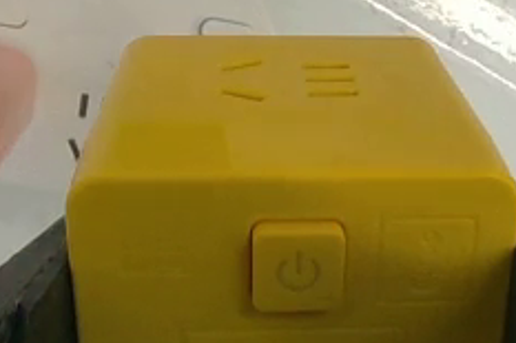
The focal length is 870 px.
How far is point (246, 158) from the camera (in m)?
0.112
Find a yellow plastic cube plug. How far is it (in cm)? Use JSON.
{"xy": [293, 308], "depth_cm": 11.2}
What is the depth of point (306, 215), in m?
0.110
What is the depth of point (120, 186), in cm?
10.7
